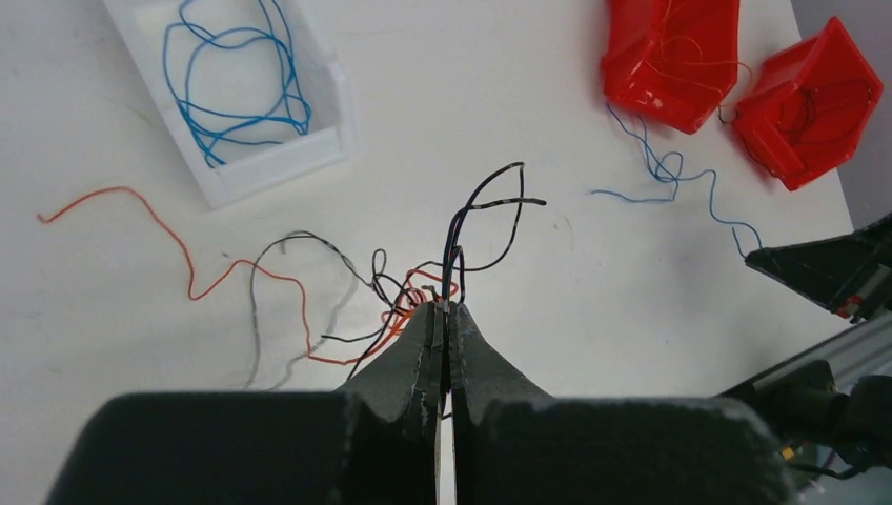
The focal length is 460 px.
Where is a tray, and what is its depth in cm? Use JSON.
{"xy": [276, 173], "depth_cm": 33.8}
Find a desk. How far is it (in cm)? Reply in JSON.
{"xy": [504, 106], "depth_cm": 45.7}
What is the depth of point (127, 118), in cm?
33.6
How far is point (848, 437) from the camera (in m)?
0.456
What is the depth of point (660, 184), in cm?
52.1
